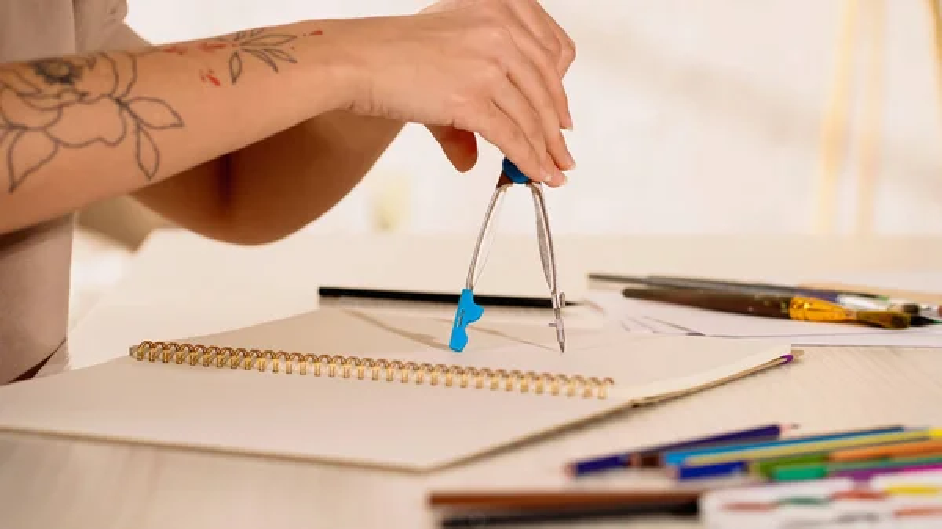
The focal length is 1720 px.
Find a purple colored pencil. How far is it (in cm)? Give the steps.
Pixel: (674, 446)
Edges: (569, 470), (795, 426)
Size in the image = √((795 − 569)² + (470 − 426)²) = 230 px
True size ≈ 11.1 cm
Distance from the camera = focal length × true size ÷ size in the image = 1720 × 11.1 ÷ 230 = 83.0 cm
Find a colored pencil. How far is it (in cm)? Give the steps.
Pixel: (814, 448)
Edges: (685, 463), (939, 432)
Size in the image = √((939 − 685)² + (463 − 432)²) = 256 px
True size ≈ 12.2 cm
Distance from the camera = focal length × true size ÷ size in the image = 1720 × 12.2 ÷ 256 = 82.0 cm
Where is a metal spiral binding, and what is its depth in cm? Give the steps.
Pixel: (369, 369)
Edges: (134, 350), (609, 383)
Size in the image = √((609 − 134)² + (383 − 350)²) = 476 px
True size ≈ 28.6 cm
Distance from the camera = focal length × true size ÷ size in the image = 1720 × 28.6 ÷ 476 = 103.3 cm
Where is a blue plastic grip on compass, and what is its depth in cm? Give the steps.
Pixel: (463, 321)
Edges: (456, 350), (471, 292)
Size in the image = √((471 − 456)² + (350 − 292)²) = 60 px
True size ≈ 3.9 cm
Distance from the camera = focal length × true size ÷ size in the image = 1720 × 3.9 ÷ 60 = 111.8 cm
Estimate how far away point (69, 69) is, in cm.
104.9
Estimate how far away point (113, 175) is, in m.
1.050
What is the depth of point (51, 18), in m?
1.402
